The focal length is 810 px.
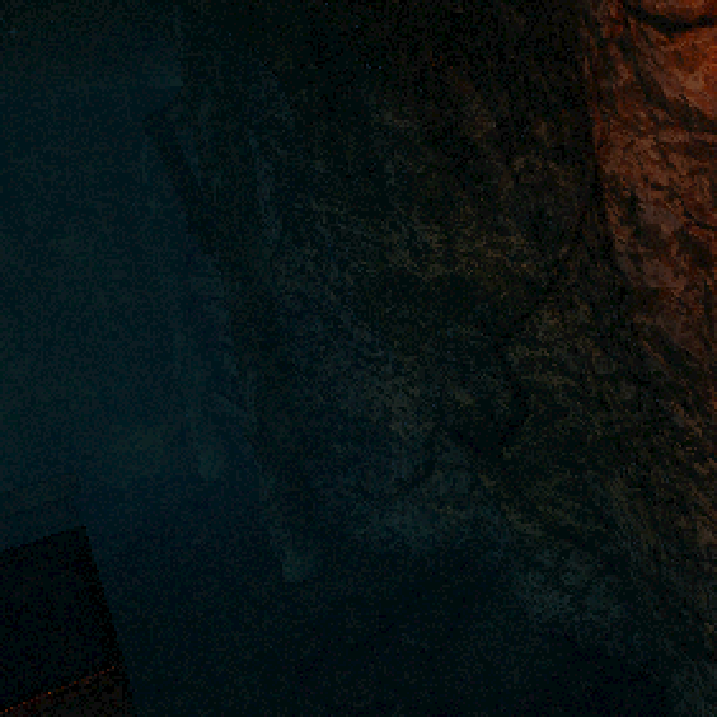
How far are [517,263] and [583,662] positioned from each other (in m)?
2.45

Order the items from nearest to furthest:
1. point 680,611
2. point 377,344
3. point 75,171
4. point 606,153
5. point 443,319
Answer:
1. point 606,153
2. point 680,611
3. point 443,319
4. point 377,344
5. point 75,171

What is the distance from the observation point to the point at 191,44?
20.0 feet

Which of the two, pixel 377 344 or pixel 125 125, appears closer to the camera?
pixel 377 344

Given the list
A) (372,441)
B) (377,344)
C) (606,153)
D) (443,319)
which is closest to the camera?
(606,153)

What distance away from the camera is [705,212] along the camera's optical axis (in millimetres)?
2658

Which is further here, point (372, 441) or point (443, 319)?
point (372, 441)

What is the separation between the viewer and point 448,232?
4.30 metres

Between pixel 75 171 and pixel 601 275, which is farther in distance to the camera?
pixel 75 171

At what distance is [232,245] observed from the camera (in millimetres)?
6386

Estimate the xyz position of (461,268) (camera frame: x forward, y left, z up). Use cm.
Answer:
(434, -57, 50)

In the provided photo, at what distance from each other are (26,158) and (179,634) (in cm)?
558

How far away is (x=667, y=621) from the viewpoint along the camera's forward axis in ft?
12.7

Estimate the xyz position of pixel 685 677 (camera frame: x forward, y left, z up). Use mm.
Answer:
(3823, -1541, -1470)

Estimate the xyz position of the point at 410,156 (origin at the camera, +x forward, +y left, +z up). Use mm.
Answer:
(4230, -288, 1086)

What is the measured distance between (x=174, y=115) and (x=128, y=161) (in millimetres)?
2574

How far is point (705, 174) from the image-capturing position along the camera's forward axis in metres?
2.60

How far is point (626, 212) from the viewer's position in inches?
121

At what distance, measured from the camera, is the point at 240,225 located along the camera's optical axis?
636 cm

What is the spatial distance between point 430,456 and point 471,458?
3.05ft

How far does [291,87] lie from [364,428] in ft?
10.3

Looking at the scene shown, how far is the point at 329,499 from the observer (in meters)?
7.43

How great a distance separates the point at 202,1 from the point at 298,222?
2.42 m
